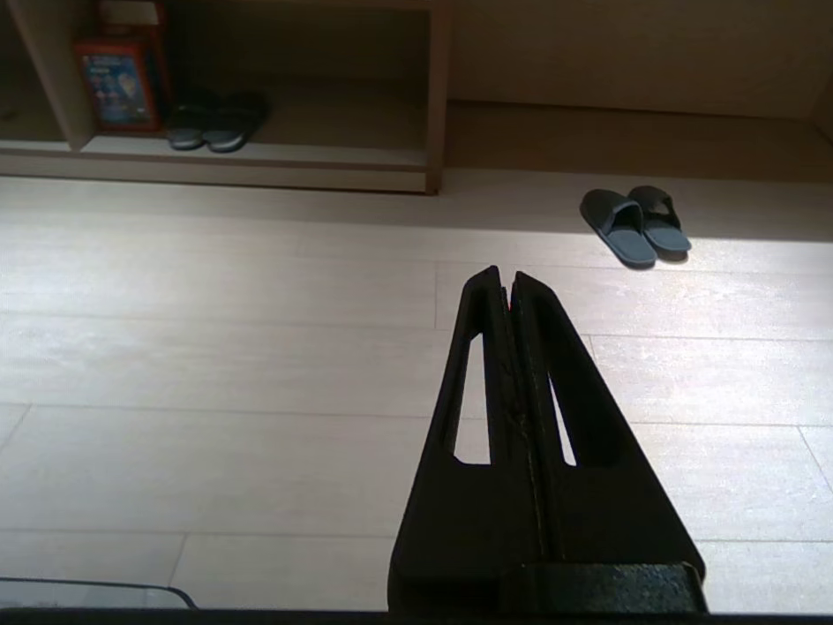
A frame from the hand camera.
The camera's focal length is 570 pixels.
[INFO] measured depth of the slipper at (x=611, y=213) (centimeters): 126
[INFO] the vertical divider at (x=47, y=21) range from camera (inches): 45
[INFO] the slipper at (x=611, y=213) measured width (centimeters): 11
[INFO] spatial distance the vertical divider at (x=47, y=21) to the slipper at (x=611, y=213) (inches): 49
